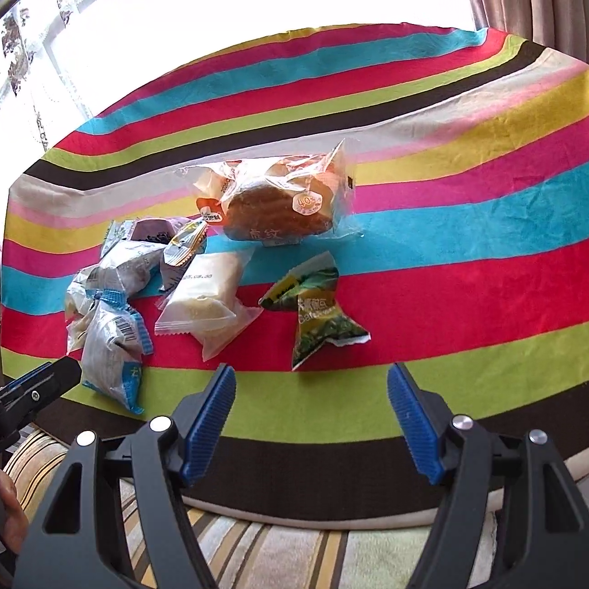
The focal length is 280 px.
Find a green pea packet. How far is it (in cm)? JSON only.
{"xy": [314, 313], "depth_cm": 15.1}
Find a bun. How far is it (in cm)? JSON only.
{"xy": [277, 204], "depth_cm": 17.7}
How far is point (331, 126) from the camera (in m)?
0.325
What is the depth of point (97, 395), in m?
0.179
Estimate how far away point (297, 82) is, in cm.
36.6
